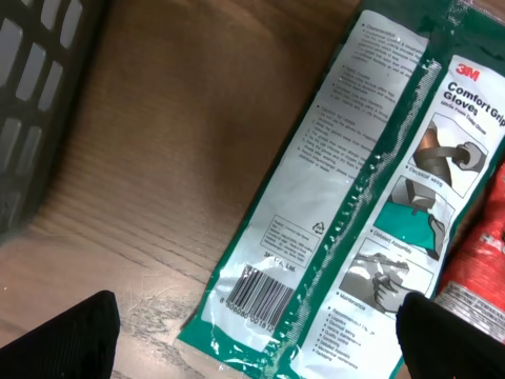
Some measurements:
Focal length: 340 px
The gap from the gripper tips to the green glove package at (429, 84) is around 8 in.
Centering the tool tip on the red snack bag at (492, 293) calls for a sideways translation of 6 in to the right.
